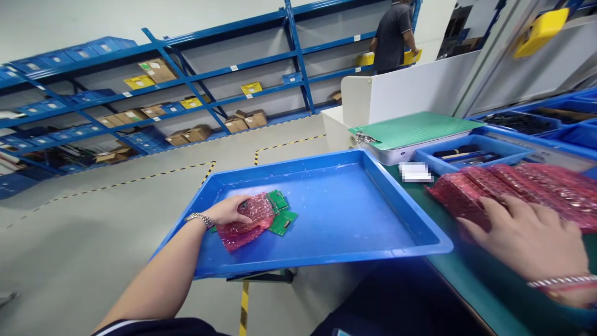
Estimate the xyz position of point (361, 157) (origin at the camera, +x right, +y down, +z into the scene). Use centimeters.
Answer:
(20.7, -4.5, 48.7)

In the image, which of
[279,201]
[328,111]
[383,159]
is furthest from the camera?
[328,111]

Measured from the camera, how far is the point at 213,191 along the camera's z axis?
1.742ft

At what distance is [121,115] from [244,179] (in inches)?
158.26

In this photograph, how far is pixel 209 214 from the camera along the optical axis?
1.051 ft

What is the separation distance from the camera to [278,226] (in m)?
0.380

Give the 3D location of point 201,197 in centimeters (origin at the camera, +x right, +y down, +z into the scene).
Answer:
(-30.1, 12.3, 47.3)

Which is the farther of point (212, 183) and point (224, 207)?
point (212, 183)

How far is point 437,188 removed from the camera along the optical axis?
339mm

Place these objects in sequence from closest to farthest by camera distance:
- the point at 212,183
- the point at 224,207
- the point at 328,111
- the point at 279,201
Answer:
the point at 224,207 < the point at 279,201 < the point at 212,183 < the point at 328,111

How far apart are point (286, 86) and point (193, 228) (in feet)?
10.266

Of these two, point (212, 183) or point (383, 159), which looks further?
point (212, 183)

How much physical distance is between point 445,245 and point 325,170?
35.4cm

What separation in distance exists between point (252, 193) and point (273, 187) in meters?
0.072

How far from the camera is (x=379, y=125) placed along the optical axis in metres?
0.543

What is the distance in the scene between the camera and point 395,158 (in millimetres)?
453

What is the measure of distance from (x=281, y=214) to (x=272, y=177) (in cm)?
19.1

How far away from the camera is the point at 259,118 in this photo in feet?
9.957

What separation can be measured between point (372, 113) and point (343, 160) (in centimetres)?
24.6

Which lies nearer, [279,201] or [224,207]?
[224,207]

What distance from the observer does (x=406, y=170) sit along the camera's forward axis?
426 mm

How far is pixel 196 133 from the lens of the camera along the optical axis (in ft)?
10.066

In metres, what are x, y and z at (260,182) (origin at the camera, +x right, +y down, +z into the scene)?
(-0.138, 0.071, 0.551)
